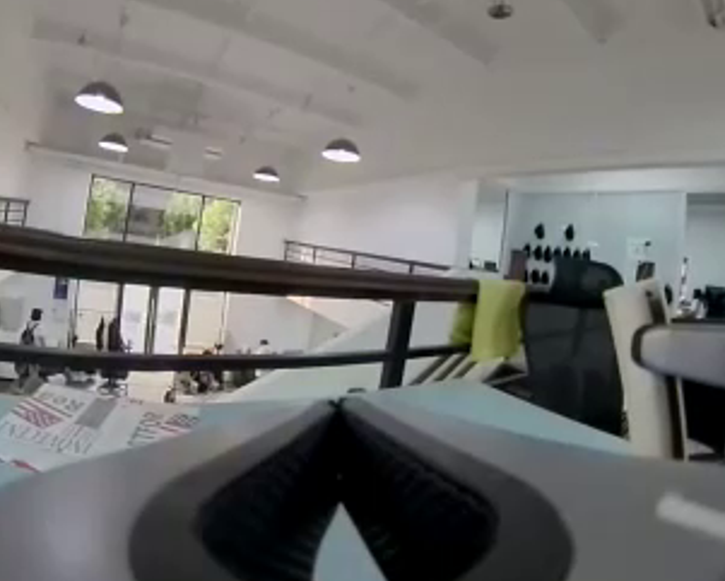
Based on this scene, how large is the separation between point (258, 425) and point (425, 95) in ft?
17.289

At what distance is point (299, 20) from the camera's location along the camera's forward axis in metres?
3.198

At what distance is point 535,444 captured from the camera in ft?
0.247

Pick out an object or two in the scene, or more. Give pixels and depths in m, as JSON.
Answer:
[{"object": "dark railing", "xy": [27, 254], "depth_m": 0.473}]

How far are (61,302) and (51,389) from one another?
20.453 ft

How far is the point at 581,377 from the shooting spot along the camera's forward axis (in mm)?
1202

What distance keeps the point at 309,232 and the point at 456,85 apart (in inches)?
132.54

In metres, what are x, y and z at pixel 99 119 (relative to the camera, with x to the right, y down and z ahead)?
(-4.153, -2.586, 4.409)

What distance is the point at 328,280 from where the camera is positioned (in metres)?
0.836

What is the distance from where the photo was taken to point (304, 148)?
19.836ft

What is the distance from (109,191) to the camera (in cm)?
502.7

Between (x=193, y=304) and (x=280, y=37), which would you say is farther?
(x=193, y=304)

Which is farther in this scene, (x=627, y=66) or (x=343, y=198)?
(x=343, y=198)

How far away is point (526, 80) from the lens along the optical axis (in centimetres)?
357.2

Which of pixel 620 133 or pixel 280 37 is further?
pixel 280 37

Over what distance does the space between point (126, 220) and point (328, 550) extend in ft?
20.961

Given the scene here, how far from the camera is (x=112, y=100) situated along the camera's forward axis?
2.606 m

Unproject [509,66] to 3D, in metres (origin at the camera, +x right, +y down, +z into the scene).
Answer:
(1.834, -2.609, 3.690)
